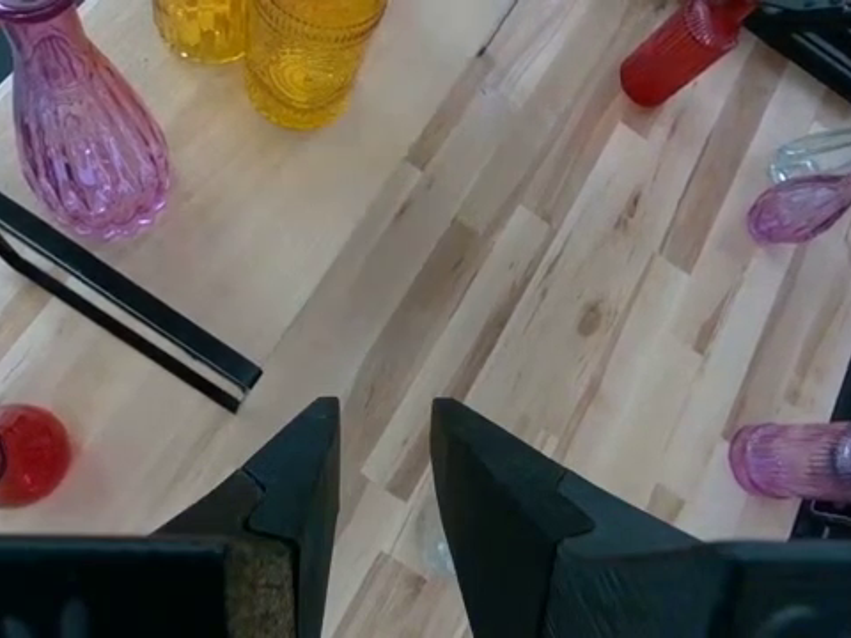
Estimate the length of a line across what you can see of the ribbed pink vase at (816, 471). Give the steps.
Real size ≈ 6.0 cm
Endpoints: (816, 424), (816, 498)
Apparent size = 498 − 424 = 74 px
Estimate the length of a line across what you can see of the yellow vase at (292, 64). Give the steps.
Real size ≈ 6.1 cm
Endpoints: (245, 64), (359, 64)
Apparent size = 359 − 245 = 114 px
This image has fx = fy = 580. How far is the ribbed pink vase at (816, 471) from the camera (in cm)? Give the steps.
Distance from the camera = focal length × real size ÷ apparent size = 580 × 6.0 ÷ 74 = 47.0 cm
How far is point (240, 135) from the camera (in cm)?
32.6
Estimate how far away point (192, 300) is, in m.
0.302
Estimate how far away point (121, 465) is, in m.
0.413
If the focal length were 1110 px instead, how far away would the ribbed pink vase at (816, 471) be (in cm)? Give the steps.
Distance from the camera = focal length × real size ÷ apparent size = 1110 × 6.0 ÷ 74 = 90.0 cm
